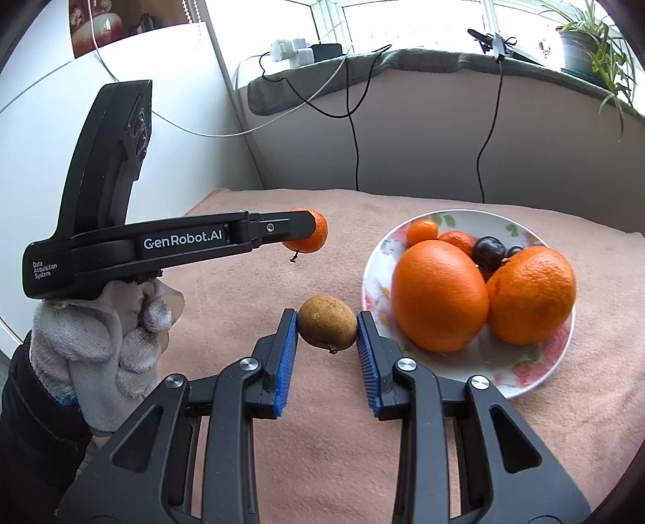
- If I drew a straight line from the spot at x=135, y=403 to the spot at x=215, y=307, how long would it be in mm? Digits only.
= 149
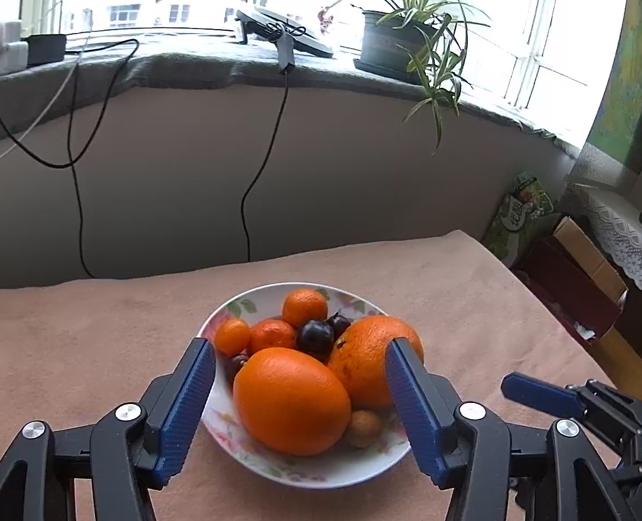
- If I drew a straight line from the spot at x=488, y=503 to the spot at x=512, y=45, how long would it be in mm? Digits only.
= 2204
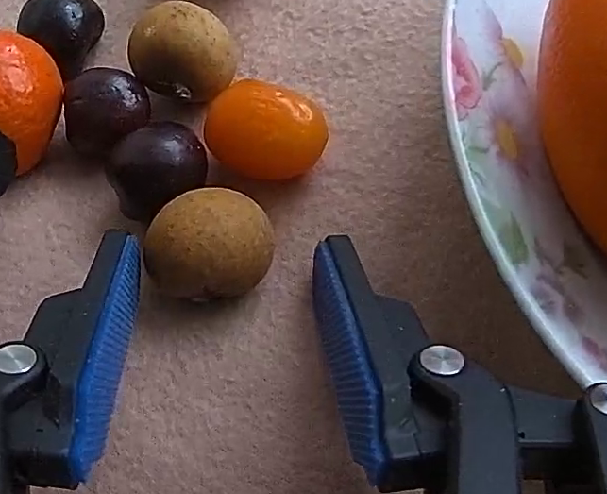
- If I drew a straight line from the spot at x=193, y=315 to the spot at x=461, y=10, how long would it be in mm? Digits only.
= 90
